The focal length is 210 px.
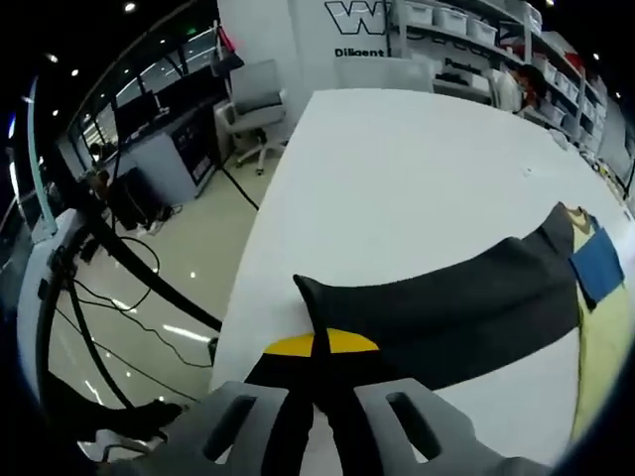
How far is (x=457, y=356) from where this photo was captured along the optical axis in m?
0.11

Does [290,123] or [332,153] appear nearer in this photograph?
[332,153]

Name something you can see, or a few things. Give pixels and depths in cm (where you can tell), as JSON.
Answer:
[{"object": "garment", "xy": [595, 327]}, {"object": "dark sleeve", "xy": [446, 307], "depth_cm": 12.9}, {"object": "white table", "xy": [417, 178], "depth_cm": 24.5}]

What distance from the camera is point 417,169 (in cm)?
25.9

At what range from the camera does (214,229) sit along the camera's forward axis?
1.37m

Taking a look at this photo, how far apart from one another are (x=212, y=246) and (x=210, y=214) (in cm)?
34.3

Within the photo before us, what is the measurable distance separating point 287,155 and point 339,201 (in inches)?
5.95

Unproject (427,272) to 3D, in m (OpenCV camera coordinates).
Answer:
(0.089, 0.029, 0.163)

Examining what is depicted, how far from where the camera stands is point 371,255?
0.18 m

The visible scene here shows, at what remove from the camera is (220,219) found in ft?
4.68

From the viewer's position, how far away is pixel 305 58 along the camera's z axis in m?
1.59

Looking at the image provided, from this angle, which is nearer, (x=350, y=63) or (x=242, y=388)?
(x=242, y=388)

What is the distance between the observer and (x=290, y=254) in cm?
19.2

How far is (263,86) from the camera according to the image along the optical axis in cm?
148.0

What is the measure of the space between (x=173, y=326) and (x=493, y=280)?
1373mm

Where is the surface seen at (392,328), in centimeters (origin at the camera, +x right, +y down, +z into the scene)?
(4.7, 6.2, 12.8)

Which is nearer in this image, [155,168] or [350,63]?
[350,63]

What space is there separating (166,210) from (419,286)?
2.10 metres
